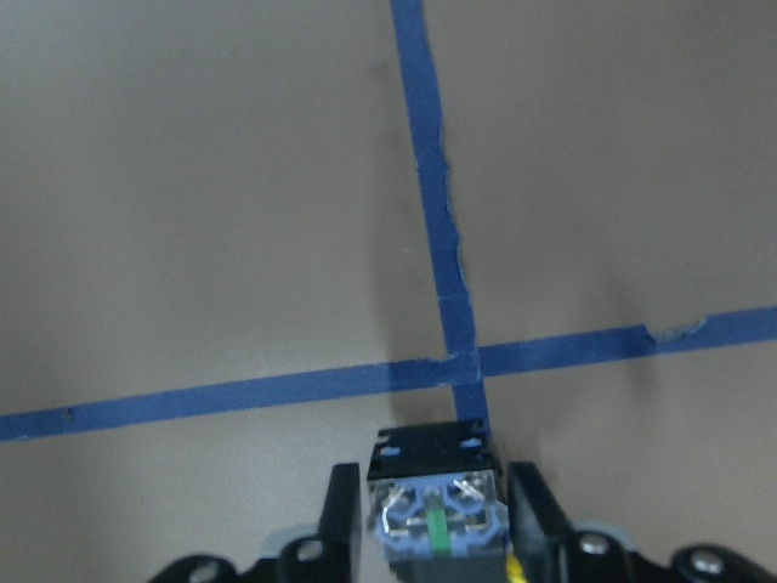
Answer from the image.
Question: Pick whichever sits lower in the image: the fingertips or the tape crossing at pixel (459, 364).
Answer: the fingertips

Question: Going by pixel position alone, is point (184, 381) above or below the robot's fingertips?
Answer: above

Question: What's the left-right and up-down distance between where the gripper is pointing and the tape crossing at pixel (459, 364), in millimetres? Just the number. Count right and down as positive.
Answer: (9, -34)

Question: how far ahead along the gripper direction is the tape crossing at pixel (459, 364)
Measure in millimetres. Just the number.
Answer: 18

